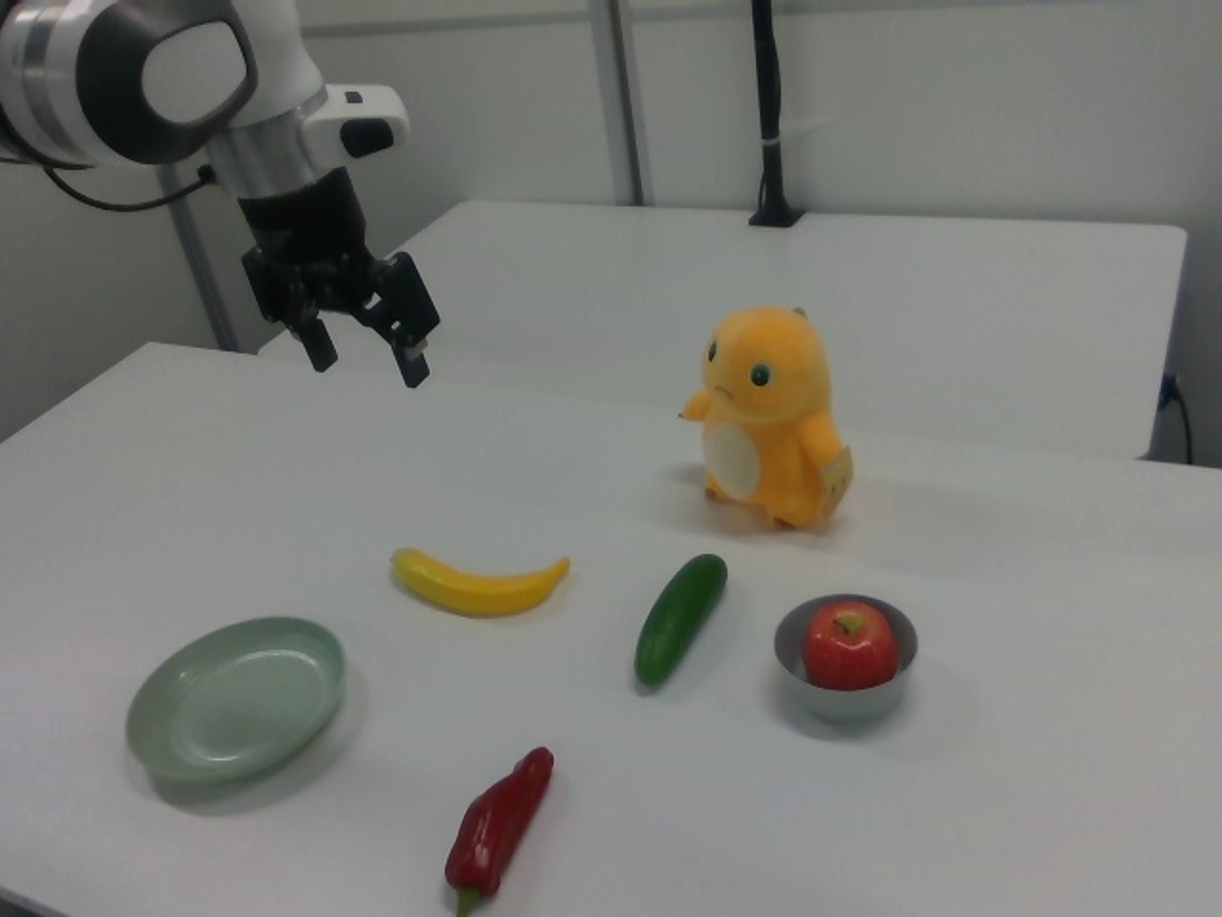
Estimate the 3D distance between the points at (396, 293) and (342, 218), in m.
0.06
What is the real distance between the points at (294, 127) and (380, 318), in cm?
14.6
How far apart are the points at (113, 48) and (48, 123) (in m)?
0.06
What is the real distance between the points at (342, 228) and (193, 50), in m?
0.17
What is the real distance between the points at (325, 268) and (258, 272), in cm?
7.0
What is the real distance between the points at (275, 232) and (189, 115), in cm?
13.2
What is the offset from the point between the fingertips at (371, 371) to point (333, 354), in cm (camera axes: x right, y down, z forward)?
-3.5, -1.5, 2.3
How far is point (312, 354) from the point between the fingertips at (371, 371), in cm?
4.8
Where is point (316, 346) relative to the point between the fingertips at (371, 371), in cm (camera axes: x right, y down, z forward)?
-4.4, -1.9, 0.6
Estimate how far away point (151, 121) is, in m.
0.63
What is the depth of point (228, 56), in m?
0.66
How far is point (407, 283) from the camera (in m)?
0.80
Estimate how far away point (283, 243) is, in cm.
77.3
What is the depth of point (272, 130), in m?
0.72
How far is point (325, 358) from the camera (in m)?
0.90
